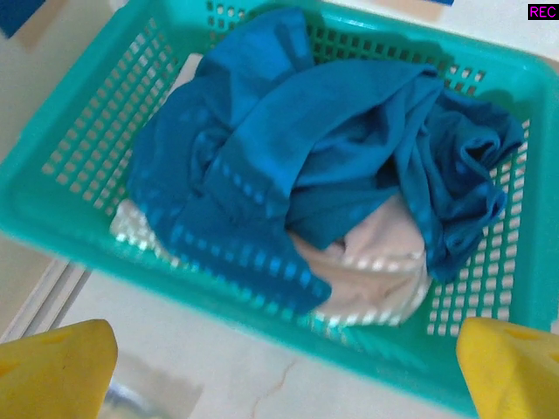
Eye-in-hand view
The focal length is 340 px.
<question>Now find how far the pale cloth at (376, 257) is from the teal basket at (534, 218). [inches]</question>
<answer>4.0</answer>
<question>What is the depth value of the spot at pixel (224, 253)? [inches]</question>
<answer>9.3</answer>
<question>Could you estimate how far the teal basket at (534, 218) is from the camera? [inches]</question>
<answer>8.4</answer>
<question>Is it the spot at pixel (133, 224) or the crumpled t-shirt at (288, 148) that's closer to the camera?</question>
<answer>crumpled t-shirt at (288, 148)</answer>
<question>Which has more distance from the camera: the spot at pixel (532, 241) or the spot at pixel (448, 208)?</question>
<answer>spot at pixel (448, 208)</answer>
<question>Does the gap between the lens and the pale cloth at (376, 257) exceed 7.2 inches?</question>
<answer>yes</answer>
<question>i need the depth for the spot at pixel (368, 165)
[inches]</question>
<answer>9.3</answer>
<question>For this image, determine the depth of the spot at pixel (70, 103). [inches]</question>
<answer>10.0</answer>
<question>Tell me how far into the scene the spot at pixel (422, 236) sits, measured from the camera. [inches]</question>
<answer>10.3</answer>
